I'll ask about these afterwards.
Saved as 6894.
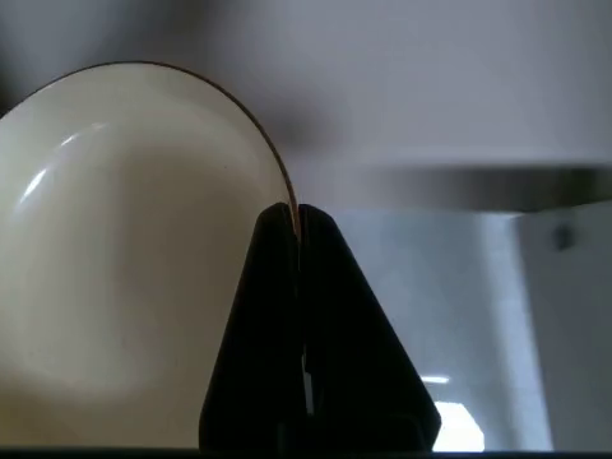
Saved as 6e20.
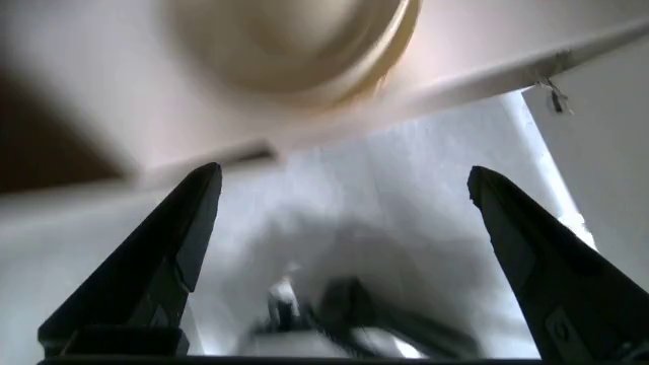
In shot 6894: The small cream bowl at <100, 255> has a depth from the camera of 160 millimeters.
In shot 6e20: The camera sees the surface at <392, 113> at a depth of 494 millimeters.
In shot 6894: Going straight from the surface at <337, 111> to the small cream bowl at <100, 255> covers 159 millimeters.
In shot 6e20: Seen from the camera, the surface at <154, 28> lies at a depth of 274 millimeters.
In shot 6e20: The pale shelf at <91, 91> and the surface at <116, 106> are 28 millimeters apart.
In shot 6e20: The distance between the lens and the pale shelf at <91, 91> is 299 millimeters.
